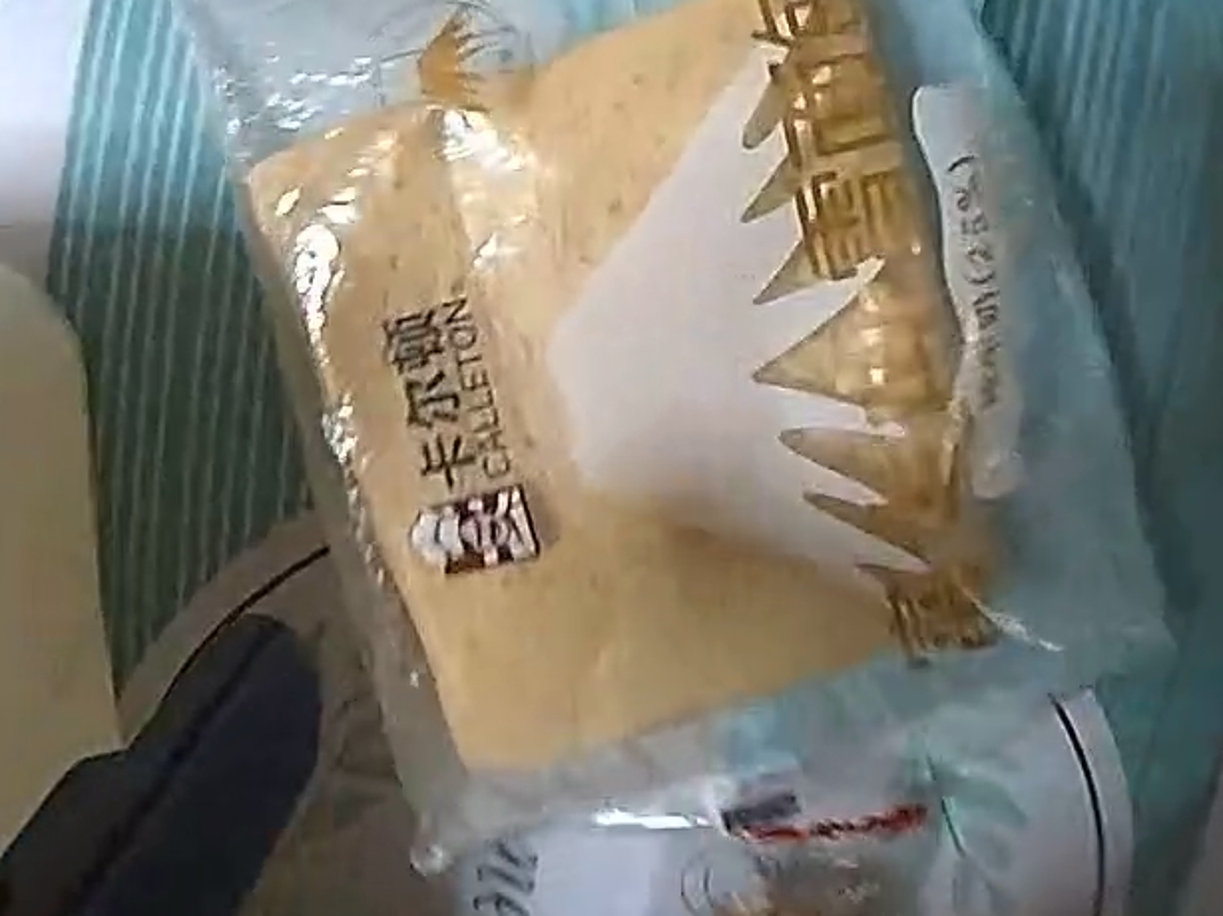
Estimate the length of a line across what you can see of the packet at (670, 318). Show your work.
Physical span ≈ 12.8 cm
Opposite edges: (295, 392), (1066, 241)
Span in pixels = √((1066 − 295)² + (392 − 241)²) = 786 px
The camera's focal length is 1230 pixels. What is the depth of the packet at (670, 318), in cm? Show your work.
Depth = focal length × physical span / span in pixels = 1230 × 12.8 / 786 = 20.0 cm
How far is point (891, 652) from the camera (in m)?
0.205
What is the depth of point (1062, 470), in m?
0.206
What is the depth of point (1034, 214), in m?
0.200
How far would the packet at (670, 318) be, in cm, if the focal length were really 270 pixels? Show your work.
Depth = focal length × physical span / span in pixels = 270 × 12.8 / 786 = 4.4 cm
